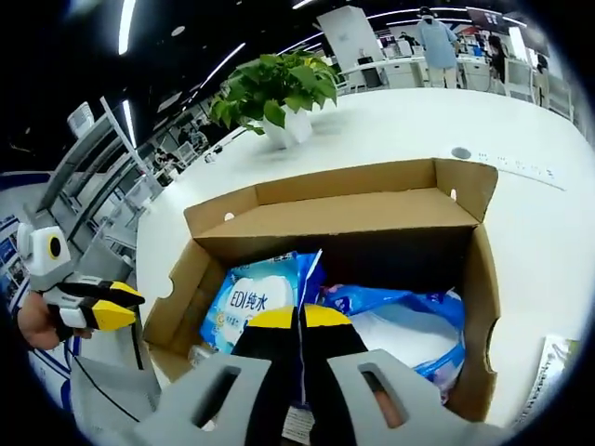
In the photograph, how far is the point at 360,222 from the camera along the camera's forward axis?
0.14 meters

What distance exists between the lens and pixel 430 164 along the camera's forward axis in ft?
0.67

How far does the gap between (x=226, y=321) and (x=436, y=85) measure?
2895mm

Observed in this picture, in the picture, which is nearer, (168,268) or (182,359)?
(182,359)

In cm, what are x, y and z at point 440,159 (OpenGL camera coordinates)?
(17.0, 7.3, -18.2)

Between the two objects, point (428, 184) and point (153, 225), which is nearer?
point (428, 184)

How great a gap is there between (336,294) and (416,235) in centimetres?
7.1

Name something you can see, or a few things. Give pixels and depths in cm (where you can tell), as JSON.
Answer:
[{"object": "box", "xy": [479, 307]}, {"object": "blue wipes pack", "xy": [256, 302], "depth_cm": 15.4}]

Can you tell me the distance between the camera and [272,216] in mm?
231

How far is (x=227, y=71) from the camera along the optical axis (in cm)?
421.8

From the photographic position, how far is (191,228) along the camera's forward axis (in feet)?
0.74

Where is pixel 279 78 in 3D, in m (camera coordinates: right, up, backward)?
(-0.046, 0.344, -0.385)

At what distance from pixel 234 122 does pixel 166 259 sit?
41.5 cm

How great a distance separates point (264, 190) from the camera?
1.092 feet

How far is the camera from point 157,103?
371.6 centimetres

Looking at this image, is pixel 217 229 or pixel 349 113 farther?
pixel 349 113

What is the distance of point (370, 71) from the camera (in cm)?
301.0

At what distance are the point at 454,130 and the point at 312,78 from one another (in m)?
0.35
